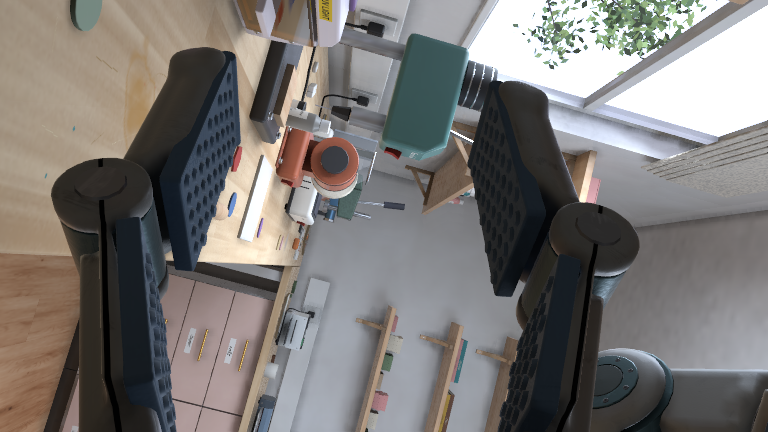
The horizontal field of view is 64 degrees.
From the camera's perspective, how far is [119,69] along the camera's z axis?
1.329 ft

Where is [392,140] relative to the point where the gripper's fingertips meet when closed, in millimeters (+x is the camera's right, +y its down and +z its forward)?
(19, -97, 783)

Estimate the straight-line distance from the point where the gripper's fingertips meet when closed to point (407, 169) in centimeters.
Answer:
290.2

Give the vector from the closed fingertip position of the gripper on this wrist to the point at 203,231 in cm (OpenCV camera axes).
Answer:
(-3.0, 2.0, -1.3)

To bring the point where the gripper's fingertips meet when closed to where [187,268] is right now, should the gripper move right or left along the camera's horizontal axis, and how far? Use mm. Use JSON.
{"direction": "left", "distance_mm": 32}

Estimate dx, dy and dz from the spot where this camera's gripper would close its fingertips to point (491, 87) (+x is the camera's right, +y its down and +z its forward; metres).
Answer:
(0.030, -0.012, 0.001)

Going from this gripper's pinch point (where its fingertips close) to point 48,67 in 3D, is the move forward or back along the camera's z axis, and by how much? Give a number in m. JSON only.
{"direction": "forward", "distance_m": 0.184}

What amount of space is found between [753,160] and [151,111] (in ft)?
5.681

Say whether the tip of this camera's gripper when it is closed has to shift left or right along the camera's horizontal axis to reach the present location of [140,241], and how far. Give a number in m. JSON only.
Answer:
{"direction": "left", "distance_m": 0.031}

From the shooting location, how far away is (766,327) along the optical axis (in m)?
1.980

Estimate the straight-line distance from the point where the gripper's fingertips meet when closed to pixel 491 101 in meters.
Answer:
0.031

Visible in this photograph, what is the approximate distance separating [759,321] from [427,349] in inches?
66.44

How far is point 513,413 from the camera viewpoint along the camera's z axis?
3.40 inches

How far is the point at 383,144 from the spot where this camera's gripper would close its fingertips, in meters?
0.813

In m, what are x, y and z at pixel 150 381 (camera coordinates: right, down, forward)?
(-0.029, 0.021, 0.076)

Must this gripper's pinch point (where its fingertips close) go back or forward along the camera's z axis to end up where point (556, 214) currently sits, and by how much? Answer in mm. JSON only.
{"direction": "back", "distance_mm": 29}

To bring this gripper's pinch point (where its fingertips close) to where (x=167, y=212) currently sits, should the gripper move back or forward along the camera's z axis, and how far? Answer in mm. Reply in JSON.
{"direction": "back", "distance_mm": 28}

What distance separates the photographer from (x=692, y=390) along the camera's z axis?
419 mm

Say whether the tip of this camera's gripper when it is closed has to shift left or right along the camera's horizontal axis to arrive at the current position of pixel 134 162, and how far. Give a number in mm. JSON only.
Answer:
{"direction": "left", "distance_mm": 37}

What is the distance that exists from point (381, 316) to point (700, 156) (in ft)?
6.583
